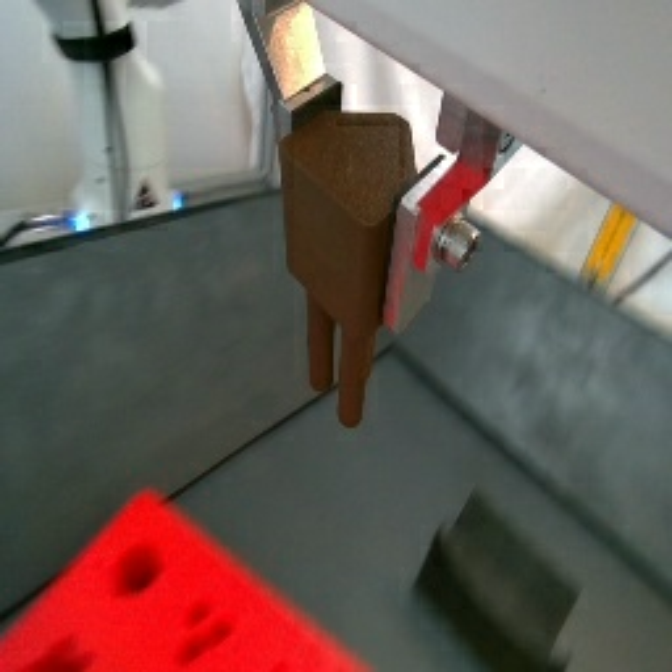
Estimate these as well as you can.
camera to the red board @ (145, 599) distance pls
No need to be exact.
approx. 0.31 m
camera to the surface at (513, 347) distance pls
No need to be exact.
approx. 0.58 m
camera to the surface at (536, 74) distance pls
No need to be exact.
approx. 0.07 m
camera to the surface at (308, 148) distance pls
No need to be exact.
approx. 0.12 m
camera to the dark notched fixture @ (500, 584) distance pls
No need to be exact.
approx. 0.42 m
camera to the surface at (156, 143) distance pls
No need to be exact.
approx. 0.57 m
